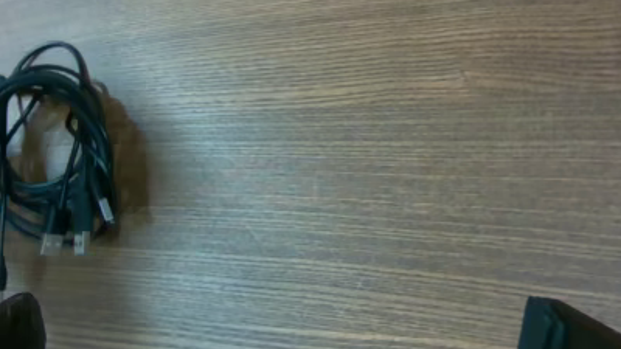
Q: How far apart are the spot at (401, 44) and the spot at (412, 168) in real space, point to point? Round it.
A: 0.07 meters
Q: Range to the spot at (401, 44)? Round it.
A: 0.27 meters
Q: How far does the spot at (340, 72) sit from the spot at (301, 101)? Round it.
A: 0.03 meters
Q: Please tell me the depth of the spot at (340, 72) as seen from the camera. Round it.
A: 0.28 meters
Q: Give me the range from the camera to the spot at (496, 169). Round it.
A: 0.25 meters
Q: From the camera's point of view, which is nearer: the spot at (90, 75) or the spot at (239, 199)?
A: the spot at (239, 199)
